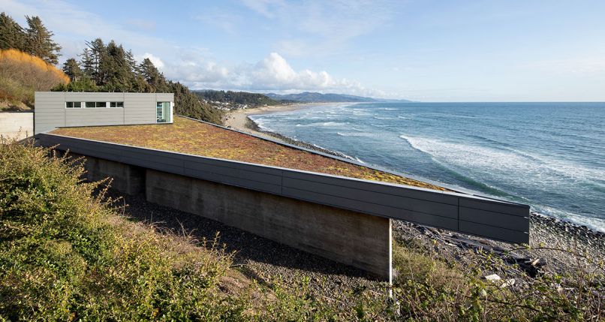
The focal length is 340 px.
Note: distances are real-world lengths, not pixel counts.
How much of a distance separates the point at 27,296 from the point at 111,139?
13.5 metres

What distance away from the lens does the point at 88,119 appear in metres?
21.2

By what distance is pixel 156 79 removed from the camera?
51.9 m

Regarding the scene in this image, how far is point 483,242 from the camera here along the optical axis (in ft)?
45.3

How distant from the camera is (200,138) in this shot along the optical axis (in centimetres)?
1802

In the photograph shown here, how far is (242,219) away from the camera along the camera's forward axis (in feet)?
36.9

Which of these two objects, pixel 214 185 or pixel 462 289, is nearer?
pixel 462 289

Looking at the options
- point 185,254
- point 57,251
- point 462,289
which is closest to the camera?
point 462,289

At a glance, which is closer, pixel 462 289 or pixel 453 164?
pixel 462 289

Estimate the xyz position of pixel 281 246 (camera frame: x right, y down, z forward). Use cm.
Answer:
(-65, 260, 1030)

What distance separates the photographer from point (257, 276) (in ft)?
28.7

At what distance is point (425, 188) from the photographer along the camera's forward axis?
8180mm

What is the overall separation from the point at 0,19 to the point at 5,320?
4831 centimetres

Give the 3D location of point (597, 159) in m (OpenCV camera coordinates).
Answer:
(25.78, -0.13, 29.64)

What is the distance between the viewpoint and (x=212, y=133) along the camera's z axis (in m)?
19.5

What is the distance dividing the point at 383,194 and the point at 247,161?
531cm

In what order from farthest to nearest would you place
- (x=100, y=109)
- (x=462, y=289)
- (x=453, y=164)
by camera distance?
(x=453, y=164), (x=100, y=109), (x=462, y=289)

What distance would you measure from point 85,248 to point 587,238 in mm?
18525

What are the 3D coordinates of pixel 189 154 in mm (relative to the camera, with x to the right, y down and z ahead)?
(-4246, -254, 12766)

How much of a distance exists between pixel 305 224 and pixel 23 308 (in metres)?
6.74

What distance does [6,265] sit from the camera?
5746 millimetres

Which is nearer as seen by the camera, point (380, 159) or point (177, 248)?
point (177, 248)

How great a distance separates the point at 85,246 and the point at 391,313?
6109mm
